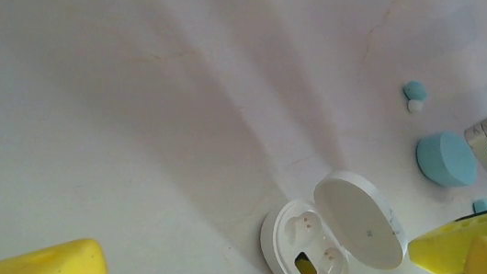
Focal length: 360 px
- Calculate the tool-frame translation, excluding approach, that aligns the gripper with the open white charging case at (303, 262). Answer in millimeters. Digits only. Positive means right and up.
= (+11, -71)
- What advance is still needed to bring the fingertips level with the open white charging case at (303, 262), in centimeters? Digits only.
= 6.4
